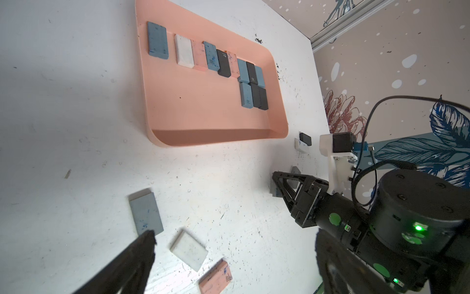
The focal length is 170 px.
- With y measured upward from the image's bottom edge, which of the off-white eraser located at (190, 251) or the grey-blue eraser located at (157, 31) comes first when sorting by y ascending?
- the off-white eraser
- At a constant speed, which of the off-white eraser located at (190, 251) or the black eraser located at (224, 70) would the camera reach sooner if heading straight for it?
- the off-white eraser
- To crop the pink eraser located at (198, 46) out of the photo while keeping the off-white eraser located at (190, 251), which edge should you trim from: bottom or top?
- top
